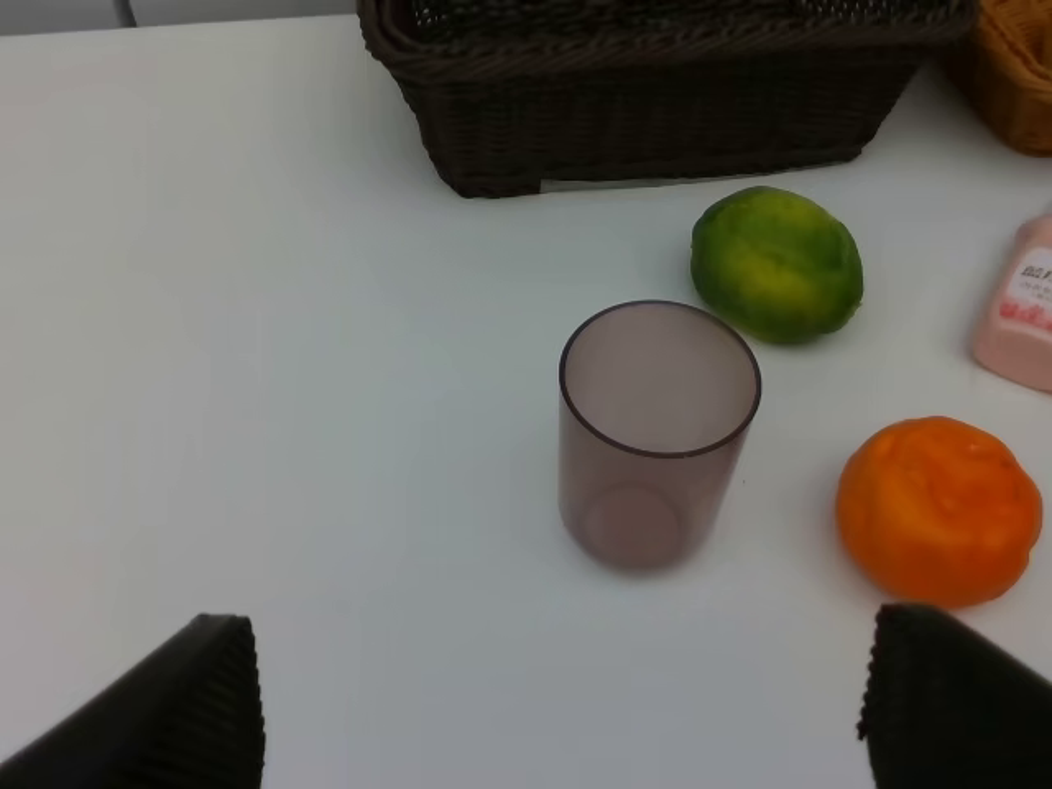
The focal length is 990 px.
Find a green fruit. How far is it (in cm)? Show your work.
Pixel: (778, 263)
Opposite edges: (702, 216), (850, 314)
Size in the image = √((850 − 702)² + (314 − 216)²) = 178 px
Real size ≈ 7.9 cm
Distance = focal length × real size ÷ size in the image = 990 × 7.9 ÷ 178 = 43.9 cm
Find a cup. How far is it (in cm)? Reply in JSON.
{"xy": [653, 436], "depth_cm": 36.2}
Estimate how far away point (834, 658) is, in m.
0.372
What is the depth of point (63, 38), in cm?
59.2
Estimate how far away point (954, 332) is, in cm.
47.3
